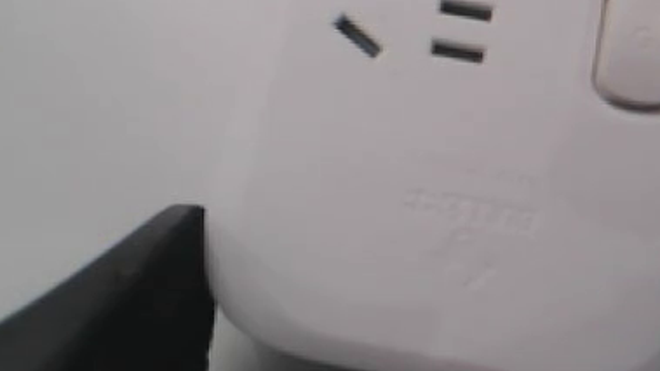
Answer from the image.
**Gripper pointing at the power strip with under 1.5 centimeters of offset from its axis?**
No.

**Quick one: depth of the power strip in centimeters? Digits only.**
11

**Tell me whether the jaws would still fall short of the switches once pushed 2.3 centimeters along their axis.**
No.

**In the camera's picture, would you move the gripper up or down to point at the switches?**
up

